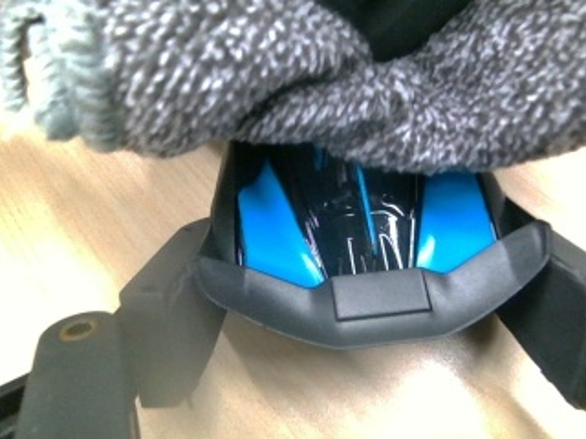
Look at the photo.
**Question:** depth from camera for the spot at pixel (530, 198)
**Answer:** ~0.115m

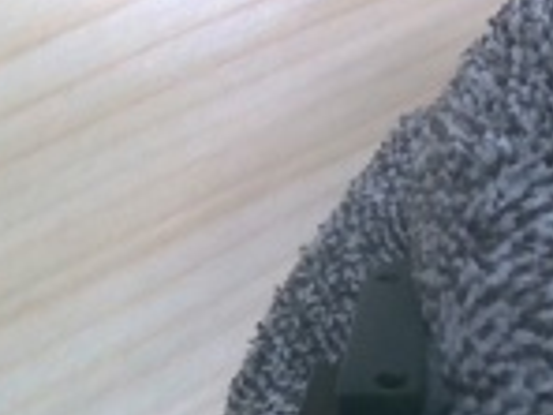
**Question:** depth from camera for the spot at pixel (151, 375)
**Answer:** ~0.133m

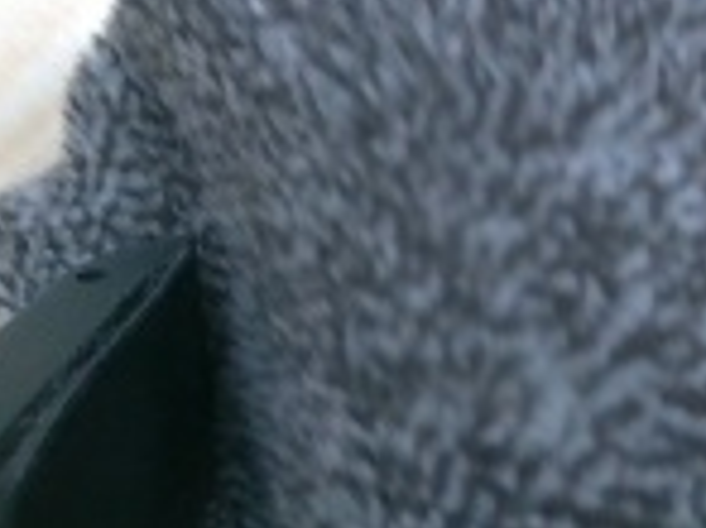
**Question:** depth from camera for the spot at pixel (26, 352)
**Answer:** ~0.074m

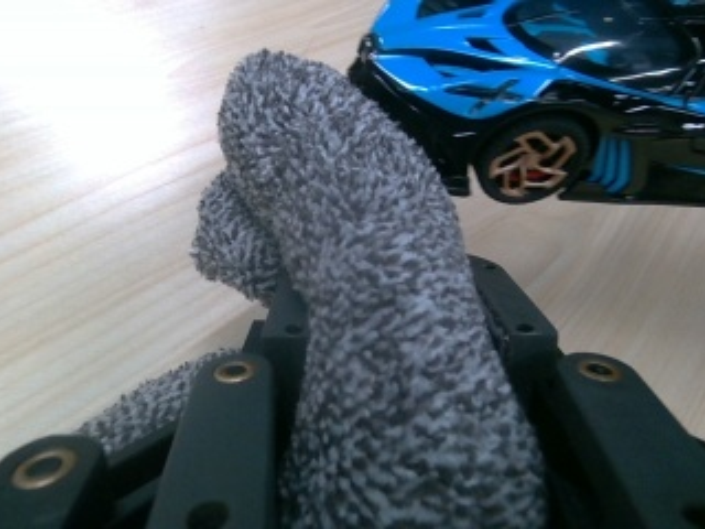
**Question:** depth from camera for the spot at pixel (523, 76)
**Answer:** ~0.092m

